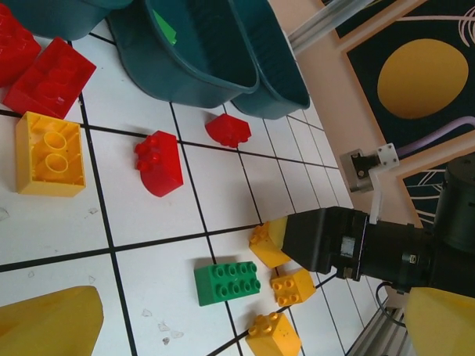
Asked to hand over the left-hand one of the two as seen in the picture, which would you give, the flatter green brick at (224, 282) or the tile at (142, 217)? Answer: the tile
Which side of the flatter green brick at (224, 282), left or right as the camera sees it, would you poke so that it slides farther from the tile at (142, 217)? Answer: left
Taking image rows numbered from the top, is the row of the flatter green brick at (224, 282) minus the row of the tile at (142, 217) negative or positive? Answer: positive
